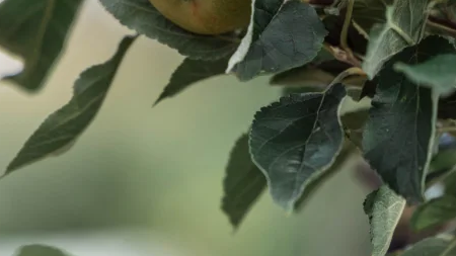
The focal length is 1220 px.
the green leaf seen at (401, 123) depth estimate: 18 inches
